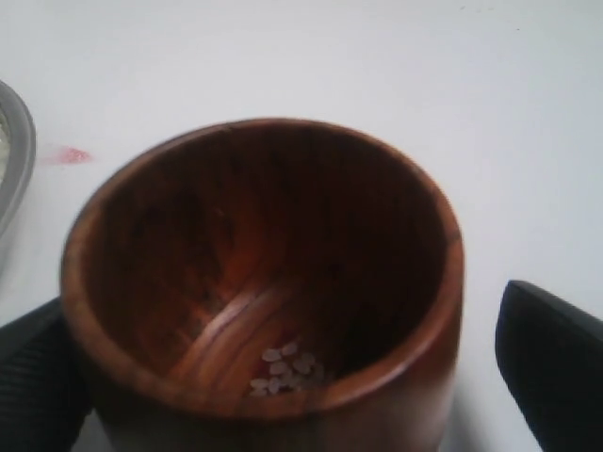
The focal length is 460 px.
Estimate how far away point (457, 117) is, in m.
0.251
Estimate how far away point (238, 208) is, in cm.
11.3
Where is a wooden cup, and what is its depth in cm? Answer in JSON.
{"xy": [252, 245], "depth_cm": 12.1}
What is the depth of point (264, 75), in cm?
28.4
